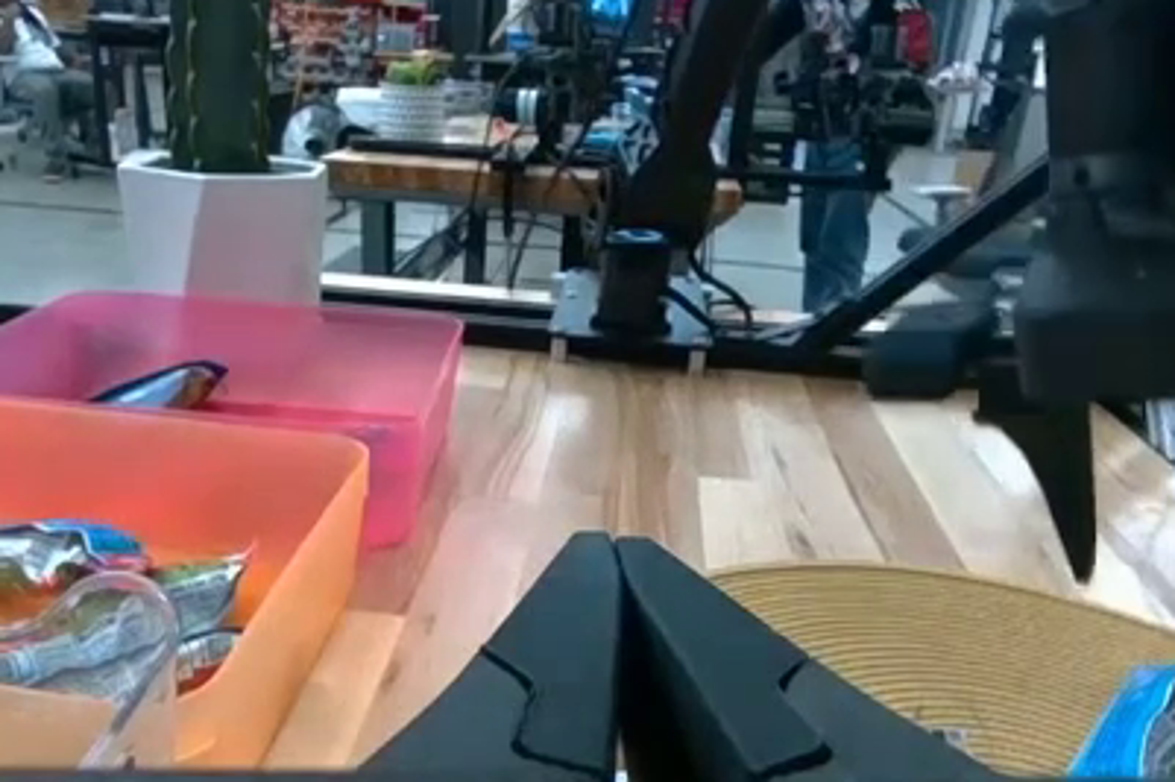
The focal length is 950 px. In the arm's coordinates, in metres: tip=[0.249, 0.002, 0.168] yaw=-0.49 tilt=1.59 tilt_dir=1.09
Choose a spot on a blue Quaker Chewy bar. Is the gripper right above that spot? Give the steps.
Blue Quaker Chewy bar: pixel (1155, 724)
Spot straight below the gripper: below the image
Error right in the image ≈ 0.225 m
Error up in the image ≈ 0.197 m
Image right, in the arm's axes = (cos(yaw), sin(yaw)) = (cos(-0.49), sin(-0.49)) = (0.882, -0.471)
Image up, in the arm's axes = (-sin(yaw), cos(yaw)) = (0.471, 0.882)
Move = error right * image right + error up * image up = 0.225 * (0.882, -0.471) + 0.197 * (0.471, 0.882) = (0.291, 0.068) m
Target = tip + move = (0.249, 0.002) + (0.291, 0.068) = (0.540, 0.070) m
Length of the move = sqrt(0.291^2 + 0.068^2) = 0.299 m
Lined up (within 0.02 m)? 0.299 >= 0.02, so no
